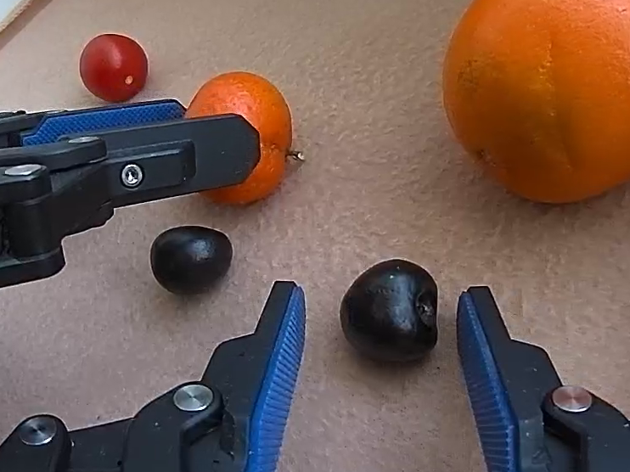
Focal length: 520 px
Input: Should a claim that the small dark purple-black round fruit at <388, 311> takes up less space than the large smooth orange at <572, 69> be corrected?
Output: No
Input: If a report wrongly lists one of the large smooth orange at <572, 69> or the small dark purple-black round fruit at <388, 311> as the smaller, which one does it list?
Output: The large smooth orange
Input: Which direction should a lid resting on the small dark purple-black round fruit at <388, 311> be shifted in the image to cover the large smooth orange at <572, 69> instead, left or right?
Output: Right
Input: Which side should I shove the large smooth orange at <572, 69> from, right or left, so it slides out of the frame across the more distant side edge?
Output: Right
